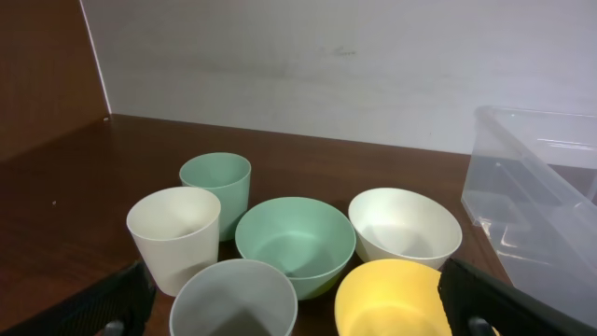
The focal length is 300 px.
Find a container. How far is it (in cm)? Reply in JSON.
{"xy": [235, 300], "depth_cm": 22.7}
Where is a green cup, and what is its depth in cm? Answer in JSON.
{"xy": [295, 232], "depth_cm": 36.6}
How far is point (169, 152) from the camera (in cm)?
55.3
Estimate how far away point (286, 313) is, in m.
0.204
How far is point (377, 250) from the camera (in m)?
0.295
